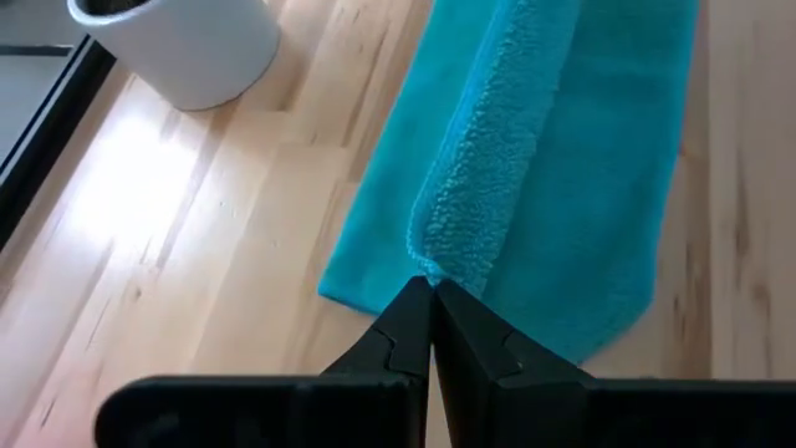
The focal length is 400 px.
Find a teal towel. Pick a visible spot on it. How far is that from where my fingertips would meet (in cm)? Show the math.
Where the fingertips would meet: at (437, 297), depth ≈ 11.0 cm
Teal towel: at (570, 92), depth ≈ 20.0 cm
Forward = object depth - fingertip depth = 20.0 - 11.0 = 9.0 cm
Right of the fingertips ≈ 7.5 cm
Down from the fingertips ≈ -8.6 cm
Total distance = √(forward² + right² + down²) = √(9.0² + 7.5² + (-8.6)²) = 14.5 cm
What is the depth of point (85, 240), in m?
0.258
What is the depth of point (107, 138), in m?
0.291
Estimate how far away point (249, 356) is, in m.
0.199
